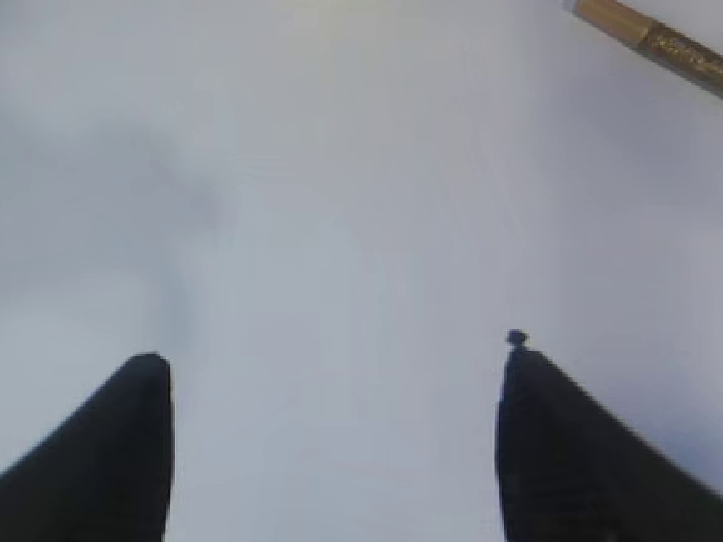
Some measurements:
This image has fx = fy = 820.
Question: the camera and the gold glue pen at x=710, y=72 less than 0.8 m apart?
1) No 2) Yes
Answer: 2

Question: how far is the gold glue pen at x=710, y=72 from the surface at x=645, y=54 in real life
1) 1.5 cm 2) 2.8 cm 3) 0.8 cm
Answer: 2

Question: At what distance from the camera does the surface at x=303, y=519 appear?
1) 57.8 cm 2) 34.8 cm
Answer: 2

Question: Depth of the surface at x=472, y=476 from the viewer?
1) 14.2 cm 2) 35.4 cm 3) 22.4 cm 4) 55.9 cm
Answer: 2

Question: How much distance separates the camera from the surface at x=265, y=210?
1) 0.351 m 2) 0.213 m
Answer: 1

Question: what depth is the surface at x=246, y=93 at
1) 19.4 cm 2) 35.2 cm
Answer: 2

